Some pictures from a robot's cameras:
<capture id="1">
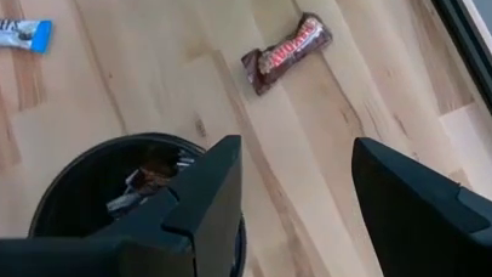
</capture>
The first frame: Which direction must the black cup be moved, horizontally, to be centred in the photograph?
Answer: Right.
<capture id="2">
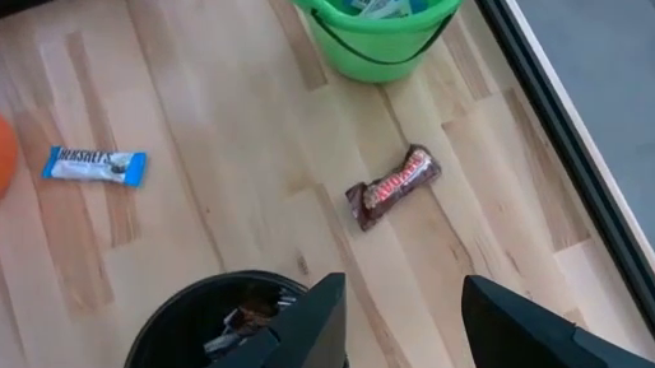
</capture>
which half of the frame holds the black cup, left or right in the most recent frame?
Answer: Left.
